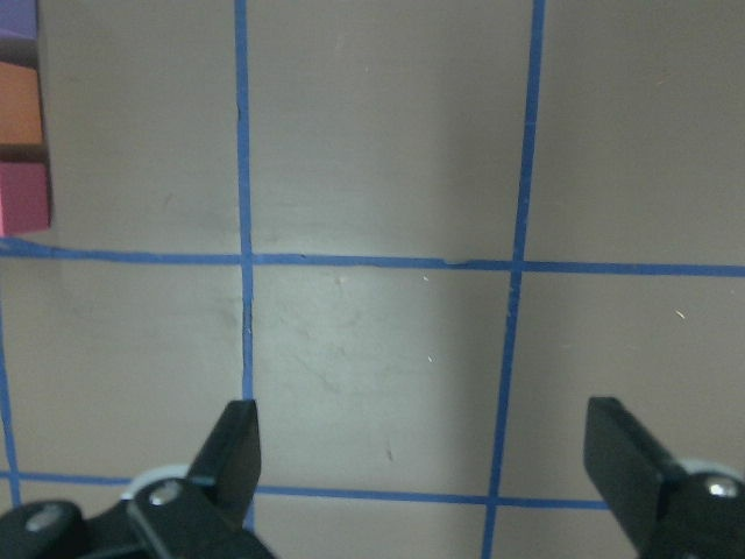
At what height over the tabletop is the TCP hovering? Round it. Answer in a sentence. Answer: To bring its tips level with the tabletop, the hand must descend 32 centimeters.
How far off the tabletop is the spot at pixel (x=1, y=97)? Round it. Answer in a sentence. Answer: The spot at pixel (x=1, y=97) is 4 centimeters above the tabletop.
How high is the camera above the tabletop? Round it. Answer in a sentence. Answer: The lens's height over the tabletop is 47 centimeters.
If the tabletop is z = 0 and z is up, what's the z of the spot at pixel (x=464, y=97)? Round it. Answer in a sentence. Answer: The spot at pixel (x=464, y=97) is 0 centimeters above the tabletop.
